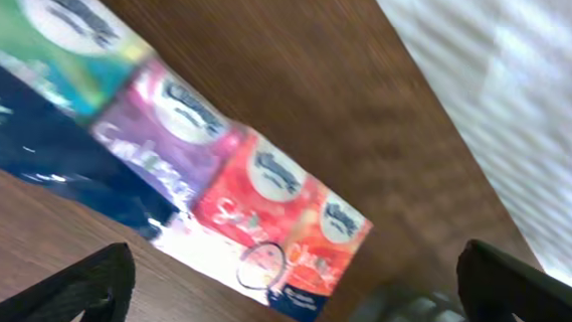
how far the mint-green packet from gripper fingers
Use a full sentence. From the fingertips, the distance to the mint-green packet comes to 0.119 m.
